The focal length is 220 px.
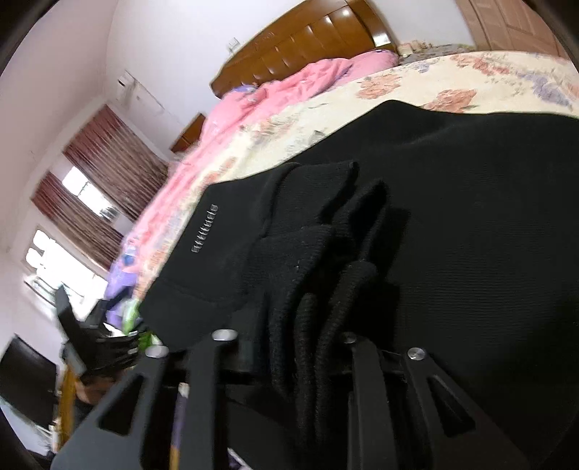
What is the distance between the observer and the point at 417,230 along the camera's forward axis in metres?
0.116

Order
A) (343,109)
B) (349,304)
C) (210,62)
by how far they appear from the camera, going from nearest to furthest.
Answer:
1. (349,304)
2. (343,109)
3. (210,62)

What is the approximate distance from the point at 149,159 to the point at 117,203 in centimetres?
111.1

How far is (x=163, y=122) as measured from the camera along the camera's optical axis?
2901 millimetres

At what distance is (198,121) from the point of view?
2595 mm

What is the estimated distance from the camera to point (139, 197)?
371.0cm

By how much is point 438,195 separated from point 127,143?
5112 mm

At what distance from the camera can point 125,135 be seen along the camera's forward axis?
3.233 meters

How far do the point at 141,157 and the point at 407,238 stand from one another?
16.515 feet

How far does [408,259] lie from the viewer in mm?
113

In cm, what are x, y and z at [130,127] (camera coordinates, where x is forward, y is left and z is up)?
(332.8, 341.5, 243.1)

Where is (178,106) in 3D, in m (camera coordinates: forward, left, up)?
(2.464, 1.633, 1.945)

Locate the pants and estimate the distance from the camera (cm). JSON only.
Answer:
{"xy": [470, 224], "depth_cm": 9.5}

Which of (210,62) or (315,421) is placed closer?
(315,421)

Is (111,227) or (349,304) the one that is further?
(111,227)

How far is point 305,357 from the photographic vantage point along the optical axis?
0.080 metres

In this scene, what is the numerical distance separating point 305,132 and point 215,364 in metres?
0.317

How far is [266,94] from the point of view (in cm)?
129.9
